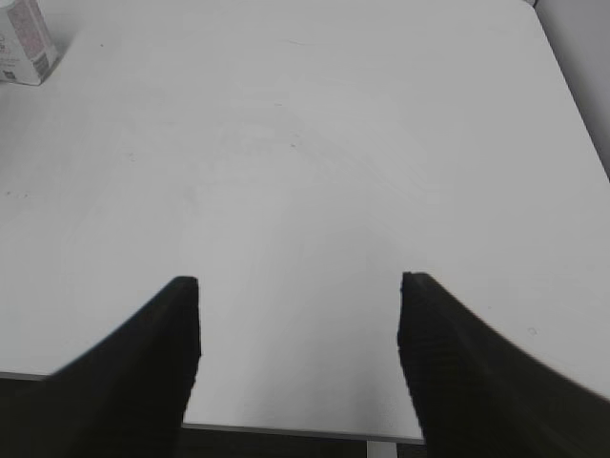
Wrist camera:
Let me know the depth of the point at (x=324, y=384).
about 33.2 cm
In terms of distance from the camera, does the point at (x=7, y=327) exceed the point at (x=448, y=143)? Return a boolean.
false
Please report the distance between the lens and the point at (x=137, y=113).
about 48.6 cm
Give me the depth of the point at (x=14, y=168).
about 43.2 cm
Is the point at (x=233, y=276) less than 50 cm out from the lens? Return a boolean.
true
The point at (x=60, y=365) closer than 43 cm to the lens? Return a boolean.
true
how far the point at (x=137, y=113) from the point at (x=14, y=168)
about 12.4 cm
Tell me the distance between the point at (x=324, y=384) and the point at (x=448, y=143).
about 28.1 cm
